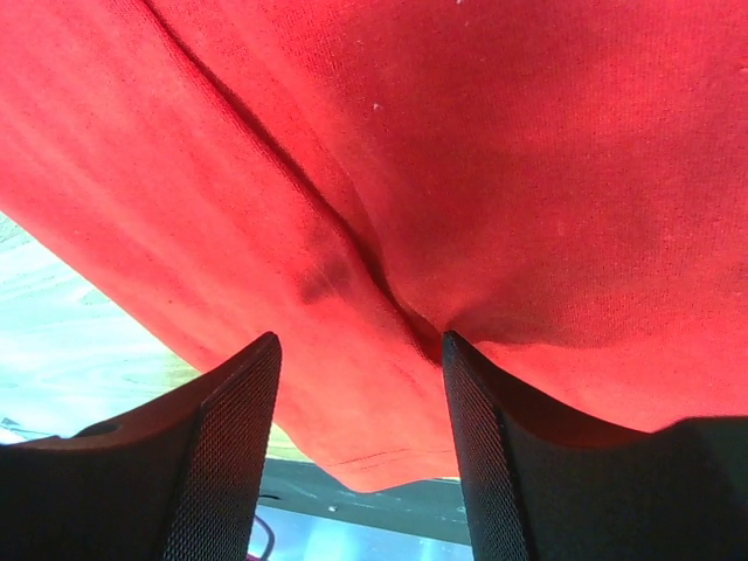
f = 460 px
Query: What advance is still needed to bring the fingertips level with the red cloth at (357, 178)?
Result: 1.5 centimeters
